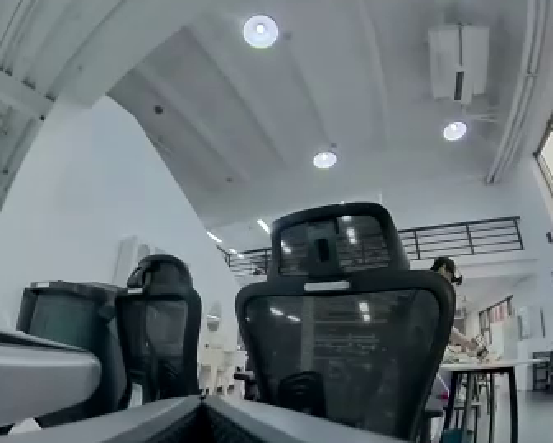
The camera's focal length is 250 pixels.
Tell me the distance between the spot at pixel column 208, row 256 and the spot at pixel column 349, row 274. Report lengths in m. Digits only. 3.60
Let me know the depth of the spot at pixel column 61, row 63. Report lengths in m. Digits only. 1.36
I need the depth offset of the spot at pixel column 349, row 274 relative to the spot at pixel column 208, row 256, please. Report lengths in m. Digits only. -3.35
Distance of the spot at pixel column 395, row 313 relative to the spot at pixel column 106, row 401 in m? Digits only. 1.17
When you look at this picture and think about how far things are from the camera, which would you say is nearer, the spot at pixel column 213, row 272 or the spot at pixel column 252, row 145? spot at pixel column 213, row 272
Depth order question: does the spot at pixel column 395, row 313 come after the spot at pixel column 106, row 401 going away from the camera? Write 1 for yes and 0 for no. 0
